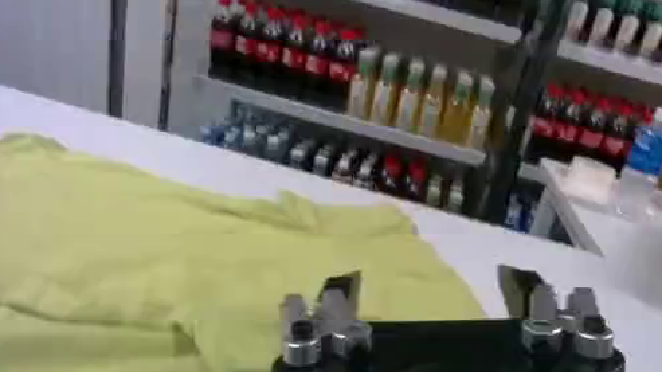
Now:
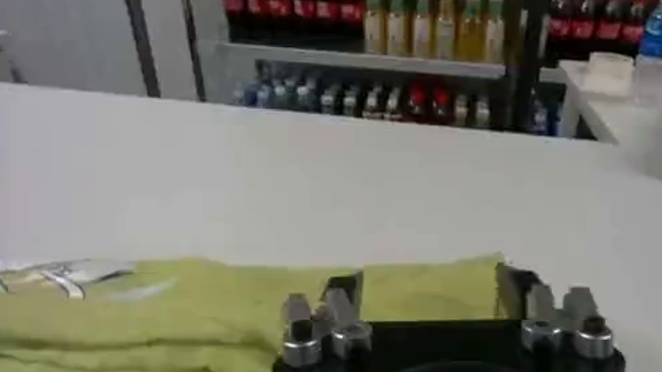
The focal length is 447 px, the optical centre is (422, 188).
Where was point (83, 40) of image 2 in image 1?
[53, 46]
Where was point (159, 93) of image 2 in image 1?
[120, 114]
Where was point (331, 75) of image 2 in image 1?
[306, 130]
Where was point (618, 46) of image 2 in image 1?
[599, 155]
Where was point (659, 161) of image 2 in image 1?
[647, 283]
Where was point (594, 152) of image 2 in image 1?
[576, 259]
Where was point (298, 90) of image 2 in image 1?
[269, 139]
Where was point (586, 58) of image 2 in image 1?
[568, 161]
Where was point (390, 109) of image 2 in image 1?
[361, 175]
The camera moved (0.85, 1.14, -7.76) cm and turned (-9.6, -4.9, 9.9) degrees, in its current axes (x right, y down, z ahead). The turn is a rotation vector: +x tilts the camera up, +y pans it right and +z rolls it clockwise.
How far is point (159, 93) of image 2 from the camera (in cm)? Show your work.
In image 1: (120, 114)
Lens distortion: small
With the camera's turn undone = (120, 114) rotated by (9.6, 4.9, -9.9) degrees = (150, 90)
Shift in x = 150 - 159 = -9 px, too small to triangulate
Estimated depth ≈ 208.5 cm
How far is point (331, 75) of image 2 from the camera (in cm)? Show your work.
In image 1: (306, 130)
Lens distortion: small
With the camera's turn undone = (306, 130) rotated by (9.6, 4.9, -9.9) degrees = (328, 72)
Shift in x = 328 - 331 = -3 px, too small to triangulate
Estimated depth ≈ 158.3 cm
